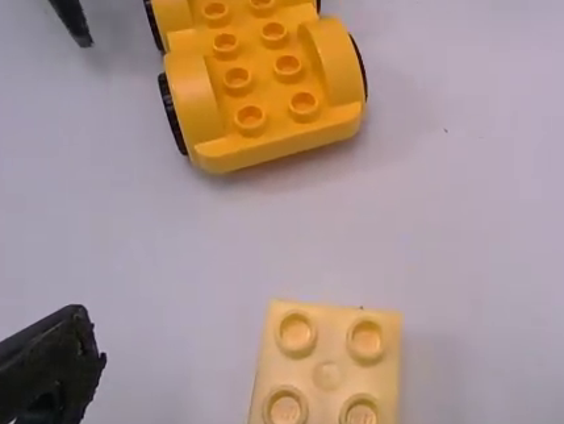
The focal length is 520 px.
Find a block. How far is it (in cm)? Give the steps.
Pixel: (325, 394)
Endpoints: (255, 376), (398, 381)
Apparent size = √((398 - 255)² + (381 - 376)²) = 143 px
Physical size ≈ 3.1 cm
Depth = focal length × physical size / apparent size = 520 × 3.1 / 143 = 11.3 cm
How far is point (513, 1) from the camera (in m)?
0.217
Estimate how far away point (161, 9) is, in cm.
17.1
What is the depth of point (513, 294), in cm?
14.5
